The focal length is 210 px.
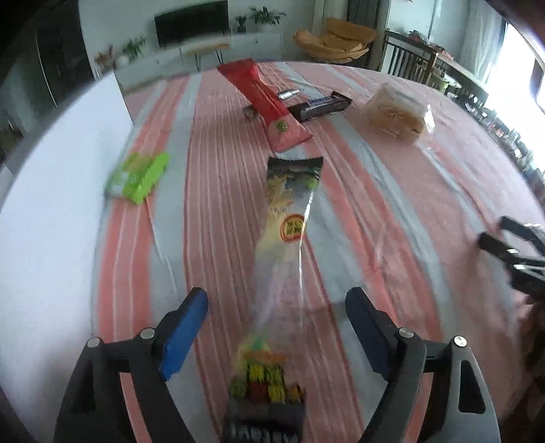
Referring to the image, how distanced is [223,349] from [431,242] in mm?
174

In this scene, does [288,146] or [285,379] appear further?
[288,146]

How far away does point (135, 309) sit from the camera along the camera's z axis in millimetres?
110

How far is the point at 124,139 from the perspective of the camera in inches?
7.89

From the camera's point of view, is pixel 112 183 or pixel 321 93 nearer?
pixel 112 183

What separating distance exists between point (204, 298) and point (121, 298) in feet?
0.221

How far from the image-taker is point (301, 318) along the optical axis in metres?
0.113

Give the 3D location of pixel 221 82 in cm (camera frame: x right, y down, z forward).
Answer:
(-9.6, -27.2, 29.5)

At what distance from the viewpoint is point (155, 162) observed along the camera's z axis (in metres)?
0.162

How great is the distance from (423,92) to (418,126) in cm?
42.0

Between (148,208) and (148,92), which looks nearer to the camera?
(148,208)

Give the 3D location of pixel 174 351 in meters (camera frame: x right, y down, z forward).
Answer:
(-0.040, 0.046, 0.067)

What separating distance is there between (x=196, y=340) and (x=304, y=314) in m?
0.065

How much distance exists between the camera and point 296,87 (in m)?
0.277

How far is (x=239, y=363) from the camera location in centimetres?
9.8

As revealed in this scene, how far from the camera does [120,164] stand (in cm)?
18.3

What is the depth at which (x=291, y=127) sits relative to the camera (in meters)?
0.180

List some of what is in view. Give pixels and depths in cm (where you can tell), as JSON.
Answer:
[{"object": "white board", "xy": [51, 204]}, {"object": "dark chocolate bar", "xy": [320, 106], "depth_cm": 21.0}, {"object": "small silver wrapper", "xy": [288, 94], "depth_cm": 23.1}, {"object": "green packet", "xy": [140, 177], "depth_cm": 15.4}, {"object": "bagged loaf", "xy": [397, 114], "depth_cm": 18.3}, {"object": "red sachet", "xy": [266, 102], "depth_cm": 17.4}]
